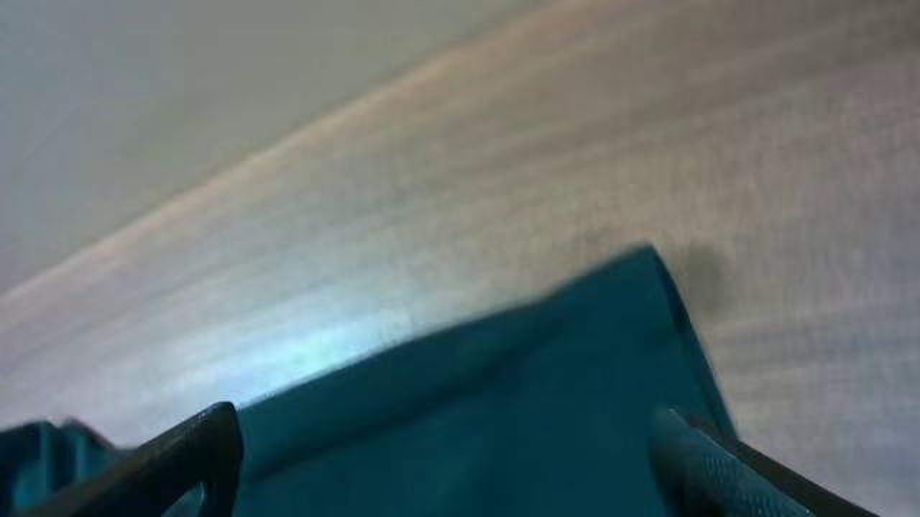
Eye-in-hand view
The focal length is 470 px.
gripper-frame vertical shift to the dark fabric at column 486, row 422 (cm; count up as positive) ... -10
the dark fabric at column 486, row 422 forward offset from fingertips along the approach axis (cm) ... 10
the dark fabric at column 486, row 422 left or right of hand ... right
